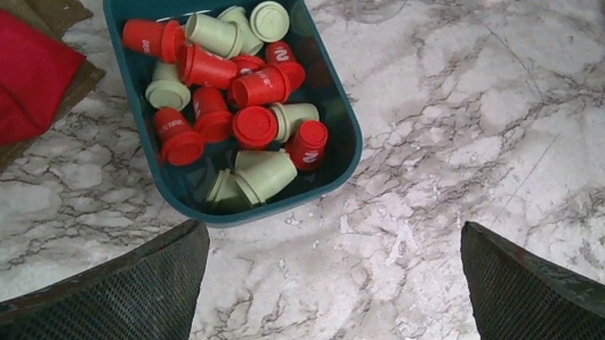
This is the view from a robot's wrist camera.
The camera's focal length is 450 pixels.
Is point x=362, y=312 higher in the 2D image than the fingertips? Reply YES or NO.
NO
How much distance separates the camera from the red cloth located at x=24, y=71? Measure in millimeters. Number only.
358
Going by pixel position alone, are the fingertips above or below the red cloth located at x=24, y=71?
below
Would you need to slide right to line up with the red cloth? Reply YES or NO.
NO
